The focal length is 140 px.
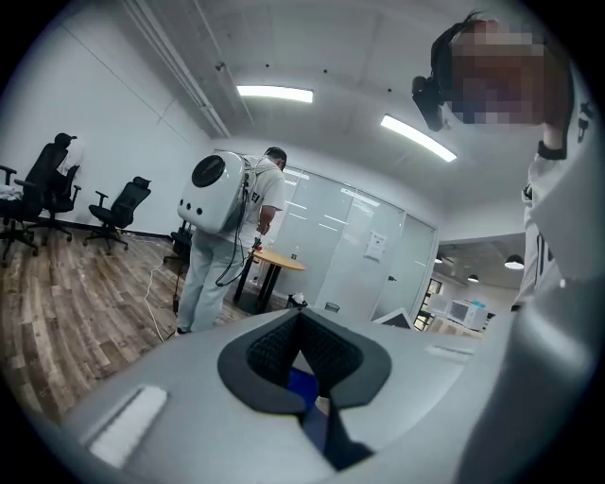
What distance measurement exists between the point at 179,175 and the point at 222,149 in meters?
1.14

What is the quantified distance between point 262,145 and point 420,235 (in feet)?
12.76

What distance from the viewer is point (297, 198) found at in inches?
102.39

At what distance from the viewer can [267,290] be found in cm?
170.5

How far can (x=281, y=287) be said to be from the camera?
2.48 m

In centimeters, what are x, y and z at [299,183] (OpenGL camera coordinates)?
(2.2, 106.4, -262.3)

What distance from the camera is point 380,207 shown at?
8.230 feet

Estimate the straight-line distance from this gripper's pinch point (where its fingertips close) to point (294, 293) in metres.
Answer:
2.52

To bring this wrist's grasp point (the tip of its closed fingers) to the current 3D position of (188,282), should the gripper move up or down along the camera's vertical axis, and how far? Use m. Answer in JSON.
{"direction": "down", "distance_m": 0.254}

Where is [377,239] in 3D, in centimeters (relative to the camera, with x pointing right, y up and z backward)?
(149.0, -0.5, -246.8)

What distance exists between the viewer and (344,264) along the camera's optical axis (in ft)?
8.08

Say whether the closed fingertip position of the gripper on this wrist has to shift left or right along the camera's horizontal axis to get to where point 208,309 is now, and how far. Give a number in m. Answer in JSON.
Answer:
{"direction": "left", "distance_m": 0.624}

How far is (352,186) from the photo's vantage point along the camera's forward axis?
8.382 ft

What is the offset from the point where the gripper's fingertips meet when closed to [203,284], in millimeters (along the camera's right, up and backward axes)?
(-668, -261, -761)

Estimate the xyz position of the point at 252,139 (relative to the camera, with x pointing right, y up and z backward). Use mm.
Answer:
(-1021, 2267, -2765)

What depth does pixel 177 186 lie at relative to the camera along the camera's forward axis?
2.35 m

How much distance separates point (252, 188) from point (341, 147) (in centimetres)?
273.8

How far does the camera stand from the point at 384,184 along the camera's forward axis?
2540mm

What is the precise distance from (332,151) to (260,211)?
2.62 metres

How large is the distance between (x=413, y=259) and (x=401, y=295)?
30.23 inches

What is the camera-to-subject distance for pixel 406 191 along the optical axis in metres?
2.51

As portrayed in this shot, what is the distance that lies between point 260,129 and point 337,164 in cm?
194.7
